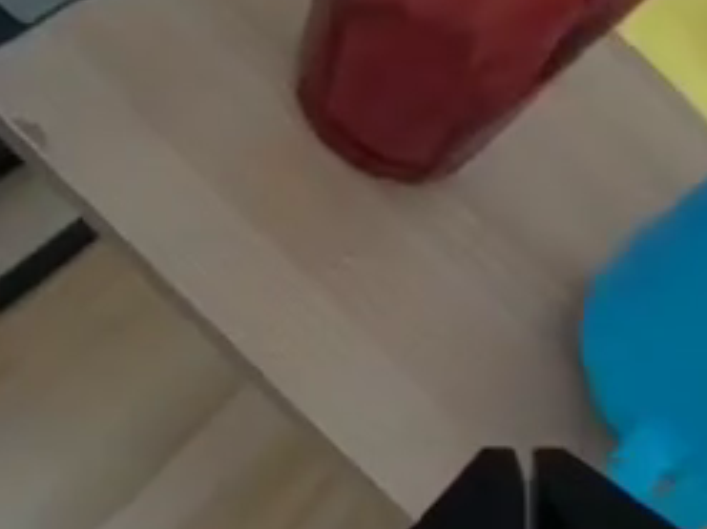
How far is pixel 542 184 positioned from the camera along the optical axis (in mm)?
293

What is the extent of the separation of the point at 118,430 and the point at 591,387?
19.9 centimetres

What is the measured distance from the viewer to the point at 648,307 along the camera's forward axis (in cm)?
23.2

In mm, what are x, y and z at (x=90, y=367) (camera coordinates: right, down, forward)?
(-104, 42, 382)

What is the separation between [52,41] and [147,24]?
0.026 m

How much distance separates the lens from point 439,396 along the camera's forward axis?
9.99 inches

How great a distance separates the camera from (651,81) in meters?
0.327

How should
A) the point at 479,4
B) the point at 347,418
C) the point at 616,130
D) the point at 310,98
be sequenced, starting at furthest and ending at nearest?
the point at 616,130
the point at 310,98
the point at 347,418
the point at 479,4

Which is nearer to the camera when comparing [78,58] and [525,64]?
[525,64]

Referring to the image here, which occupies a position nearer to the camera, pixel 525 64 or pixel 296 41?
pixel 525 64

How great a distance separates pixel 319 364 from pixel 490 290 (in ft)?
0.191

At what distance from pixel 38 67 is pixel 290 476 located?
0.197 metres

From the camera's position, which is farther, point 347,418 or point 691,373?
point 347,418

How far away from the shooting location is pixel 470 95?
9.55 inches

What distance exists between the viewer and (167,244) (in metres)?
0.252

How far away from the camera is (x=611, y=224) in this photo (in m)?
0.295

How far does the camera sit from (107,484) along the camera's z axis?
36.3cm

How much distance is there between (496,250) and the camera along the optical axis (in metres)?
0.278

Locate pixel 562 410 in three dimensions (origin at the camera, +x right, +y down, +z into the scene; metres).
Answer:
(0.061, 0.042, 0.262)

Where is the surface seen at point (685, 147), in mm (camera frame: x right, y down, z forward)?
(117, -41, 318)

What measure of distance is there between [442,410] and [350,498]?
0.497 ft

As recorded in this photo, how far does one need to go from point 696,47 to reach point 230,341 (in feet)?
1.317

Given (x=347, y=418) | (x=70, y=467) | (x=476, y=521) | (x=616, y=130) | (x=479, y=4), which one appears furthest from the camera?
(x=70, y=467)
